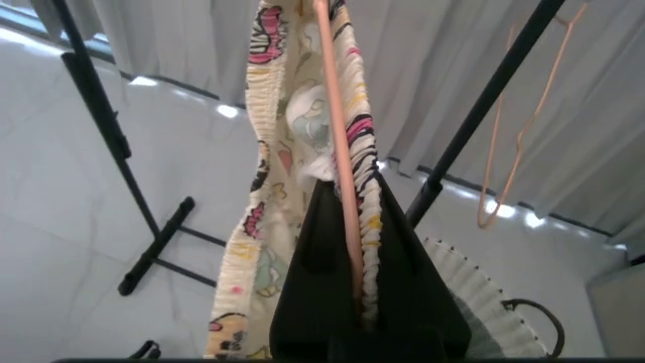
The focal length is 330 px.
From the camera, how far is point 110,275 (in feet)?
3.525

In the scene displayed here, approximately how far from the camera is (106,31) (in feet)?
4.860

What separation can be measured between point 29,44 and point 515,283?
2.604 meters

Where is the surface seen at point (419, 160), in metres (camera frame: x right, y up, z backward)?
(0.449, 0.094, -1.473)

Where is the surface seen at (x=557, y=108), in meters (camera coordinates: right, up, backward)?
(0.886, 0.274, -1.206)

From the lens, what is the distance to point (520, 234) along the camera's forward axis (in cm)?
149.5

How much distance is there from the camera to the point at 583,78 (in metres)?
1.110

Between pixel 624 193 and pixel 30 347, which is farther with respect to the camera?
pixel 624 193

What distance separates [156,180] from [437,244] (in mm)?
1103

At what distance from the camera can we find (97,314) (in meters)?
0.999

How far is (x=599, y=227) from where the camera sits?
1.536m

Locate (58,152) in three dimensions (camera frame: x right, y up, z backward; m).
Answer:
(-1.078, 0.120, -1.335)

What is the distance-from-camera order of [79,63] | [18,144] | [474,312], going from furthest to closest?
[18,144], [474,312], [79,63]

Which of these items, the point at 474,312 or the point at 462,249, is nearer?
the point at 474,312

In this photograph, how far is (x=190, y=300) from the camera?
1.072m

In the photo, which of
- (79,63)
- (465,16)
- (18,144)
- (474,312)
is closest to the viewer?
(79,63)

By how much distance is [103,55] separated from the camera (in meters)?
1.695

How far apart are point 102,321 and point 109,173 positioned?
592 millimetres

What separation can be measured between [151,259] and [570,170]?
167.8 cm

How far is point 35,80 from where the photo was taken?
61.56 inches

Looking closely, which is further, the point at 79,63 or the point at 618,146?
the point at 618,146

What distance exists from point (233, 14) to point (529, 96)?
120.9 cm

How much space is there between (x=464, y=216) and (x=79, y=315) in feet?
4.957
